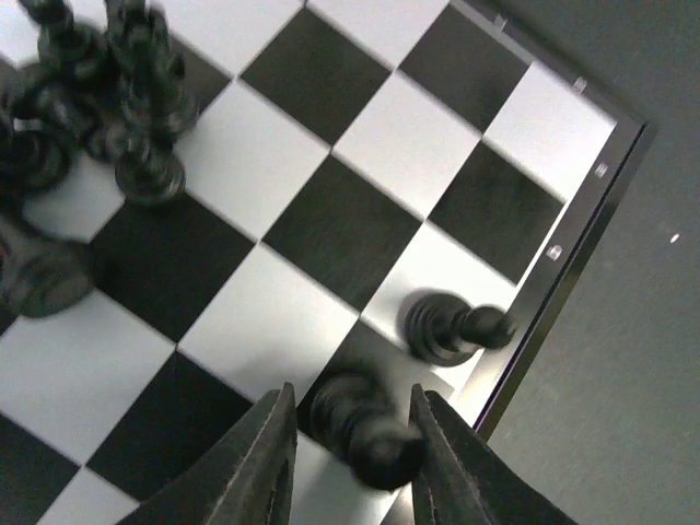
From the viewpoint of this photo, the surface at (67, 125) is 9.5cm away.
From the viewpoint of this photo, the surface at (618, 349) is 13.9cm away.
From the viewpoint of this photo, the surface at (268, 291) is 10.6cm away.
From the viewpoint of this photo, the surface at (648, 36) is 16.1cm away.
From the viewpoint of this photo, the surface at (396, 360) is 10.9cm away.
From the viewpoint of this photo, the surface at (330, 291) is 10.9cm away.
